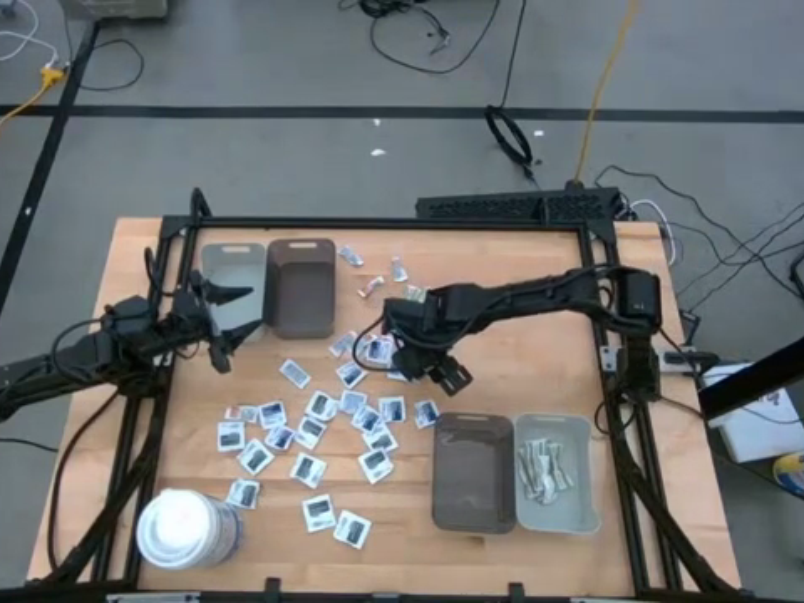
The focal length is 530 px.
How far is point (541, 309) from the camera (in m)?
0.743
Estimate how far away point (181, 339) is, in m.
0.874
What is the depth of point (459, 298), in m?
0.800
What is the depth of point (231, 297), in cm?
93.3
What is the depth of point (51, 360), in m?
0.848
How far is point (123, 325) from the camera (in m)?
0.790
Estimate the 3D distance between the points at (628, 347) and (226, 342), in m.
0.629
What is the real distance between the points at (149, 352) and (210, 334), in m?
0.099
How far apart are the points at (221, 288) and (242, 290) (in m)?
0.034
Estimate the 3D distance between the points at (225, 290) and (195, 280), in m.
0.052
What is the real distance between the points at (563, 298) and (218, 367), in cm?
53.3
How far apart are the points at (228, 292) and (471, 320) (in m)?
0.416
